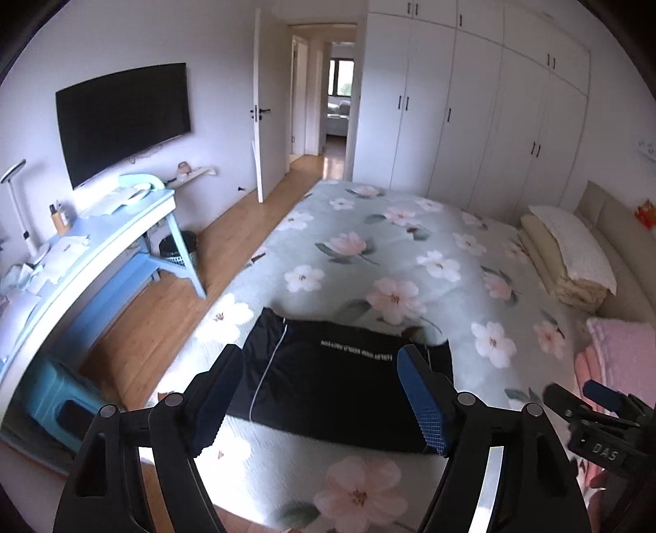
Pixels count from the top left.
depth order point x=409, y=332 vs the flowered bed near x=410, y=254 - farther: The flowered bed near x=410, y=254.
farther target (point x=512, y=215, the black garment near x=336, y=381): Point x=512, y=215.
